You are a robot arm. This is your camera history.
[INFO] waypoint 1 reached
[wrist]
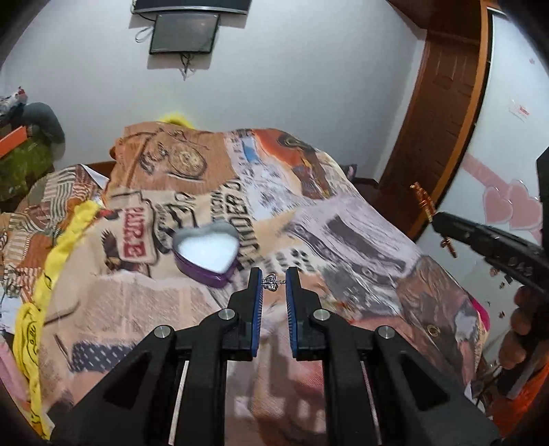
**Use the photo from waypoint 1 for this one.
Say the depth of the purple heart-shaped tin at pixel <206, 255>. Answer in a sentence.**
I'd estimate 27.2 cm.

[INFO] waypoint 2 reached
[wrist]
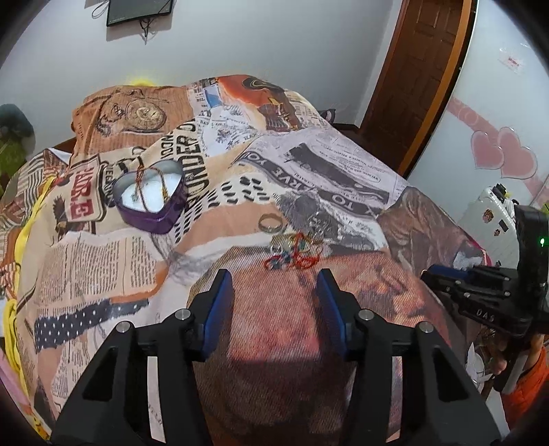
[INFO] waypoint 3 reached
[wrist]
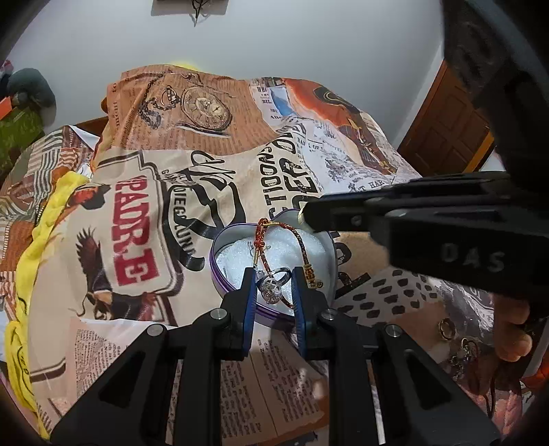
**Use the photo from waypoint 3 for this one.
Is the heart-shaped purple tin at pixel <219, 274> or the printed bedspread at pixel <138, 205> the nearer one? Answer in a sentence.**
That would be the heart-shaped purple tin.

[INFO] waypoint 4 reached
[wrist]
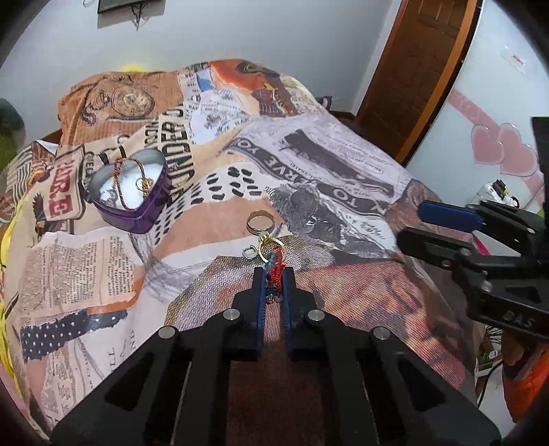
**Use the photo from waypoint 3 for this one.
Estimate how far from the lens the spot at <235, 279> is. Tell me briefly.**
Roughly 14.4 cm.

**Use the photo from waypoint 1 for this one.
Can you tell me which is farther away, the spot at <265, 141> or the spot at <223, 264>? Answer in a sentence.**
That's the spot at <265, 141>.

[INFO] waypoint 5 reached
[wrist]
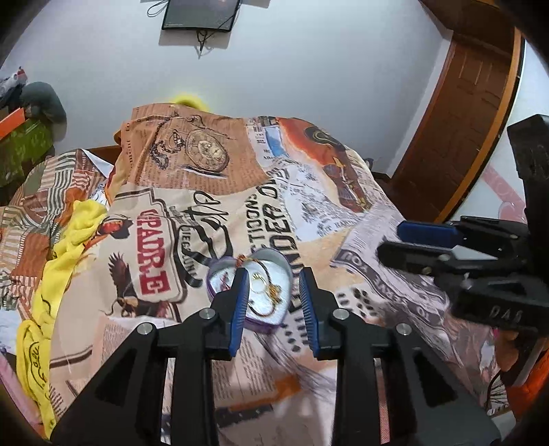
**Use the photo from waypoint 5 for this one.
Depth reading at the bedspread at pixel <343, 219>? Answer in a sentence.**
The bedspread at pixel <343, 219> sits about 34.5 cm away.

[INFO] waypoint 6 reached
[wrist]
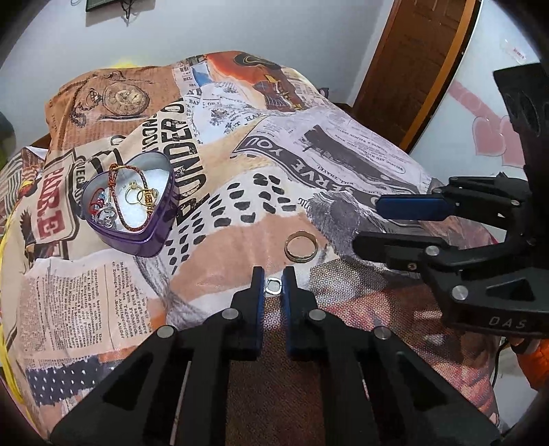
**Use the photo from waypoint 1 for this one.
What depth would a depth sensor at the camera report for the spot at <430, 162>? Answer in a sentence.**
It's roughly 147.8 cm from the lens.

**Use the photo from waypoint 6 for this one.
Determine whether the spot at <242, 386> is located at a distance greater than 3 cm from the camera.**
yes

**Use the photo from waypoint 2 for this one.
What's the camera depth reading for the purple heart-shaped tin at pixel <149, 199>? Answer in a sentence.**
It's about 21.7 cm away.

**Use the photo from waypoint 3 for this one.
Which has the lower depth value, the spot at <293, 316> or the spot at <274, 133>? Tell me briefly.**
Closer: the spot at <293, 316>

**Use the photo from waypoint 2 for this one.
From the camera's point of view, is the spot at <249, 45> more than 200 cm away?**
no

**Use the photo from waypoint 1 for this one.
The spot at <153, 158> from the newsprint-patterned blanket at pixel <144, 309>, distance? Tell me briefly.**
Just about 43.5 cm.

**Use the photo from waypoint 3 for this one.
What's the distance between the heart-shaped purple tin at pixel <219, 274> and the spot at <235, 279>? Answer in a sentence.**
It comes to 1.2 cm.

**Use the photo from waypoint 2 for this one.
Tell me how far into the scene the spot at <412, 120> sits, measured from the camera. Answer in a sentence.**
It's 139.3 cm away.

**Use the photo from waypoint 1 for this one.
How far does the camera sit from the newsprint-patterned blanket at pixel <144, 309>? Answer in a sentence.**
I'd say 19.6 cm.

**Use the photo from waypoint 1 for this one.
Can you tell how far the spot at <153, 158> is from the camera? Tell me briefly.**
Estimated at 48.5 cm.

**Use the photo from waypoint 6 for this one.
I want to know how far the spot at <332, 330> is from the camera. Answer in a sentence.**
That's 6.8 cm.

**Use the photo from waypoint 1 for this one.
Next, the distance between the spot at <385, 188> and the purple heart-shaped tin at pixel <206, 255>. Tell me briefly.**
Best guess: 223.2 cm.

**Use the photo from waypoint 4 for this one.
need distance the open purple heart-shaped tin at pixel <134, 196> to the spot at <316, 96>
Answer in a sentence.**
It comes to 192.2 cm.

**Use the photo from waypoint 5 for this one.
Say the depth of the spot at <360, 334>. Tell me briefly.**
Estimated at 6.7 cm.

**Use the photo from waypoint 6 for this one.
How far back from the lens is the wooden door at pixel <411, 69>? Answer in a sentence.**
That's 113.2 cm.

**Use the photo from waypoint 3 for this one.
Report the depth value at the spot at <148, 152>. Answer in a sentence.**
It's about 30.4 cm away.

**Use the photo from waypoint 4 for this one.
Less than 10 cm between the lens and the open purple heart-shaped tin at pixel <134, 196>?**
no

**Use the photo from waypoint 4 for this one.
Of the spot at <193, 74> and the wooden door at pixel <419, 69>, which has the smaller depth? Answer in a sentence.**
The spot at <193, 74> is nearer the lens.

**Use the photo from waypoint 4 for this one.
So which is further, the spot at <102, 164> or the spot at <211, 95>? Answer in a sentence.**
The spot at <211, 95> sits farther back.

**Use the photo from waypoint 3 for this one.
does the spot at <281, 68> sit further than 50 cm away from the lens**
yes

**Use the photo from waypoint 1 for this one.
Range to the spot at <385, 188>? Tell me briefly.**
204.9 cm.

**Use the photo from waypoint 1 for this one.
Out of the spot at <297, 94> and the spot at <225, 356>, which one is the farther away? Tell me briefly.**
The spot at <297, 94>.

